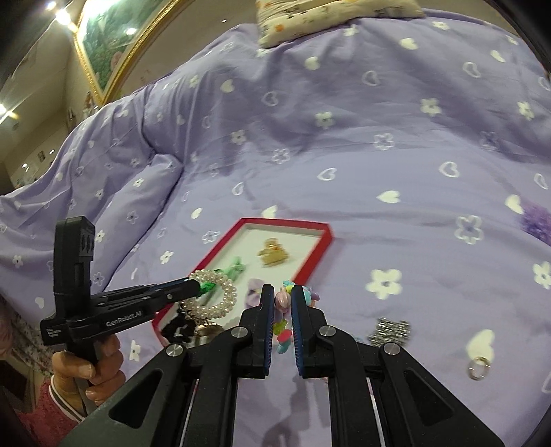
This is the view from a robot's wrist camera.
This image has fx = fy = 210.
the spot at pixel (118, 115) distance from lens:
64.3 centimetres
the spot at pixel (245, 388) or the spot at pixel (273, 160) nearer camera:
the spot at pixel (245, 388)
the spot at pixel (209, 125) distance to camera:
55.0 centimetres
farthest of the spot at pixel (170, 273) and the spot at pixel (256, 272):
the spot at pixel (170, 273)
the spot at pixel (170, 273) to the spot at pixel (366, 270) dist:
40.2 centimetres
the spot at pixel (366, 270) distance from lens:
25.1 centimetres
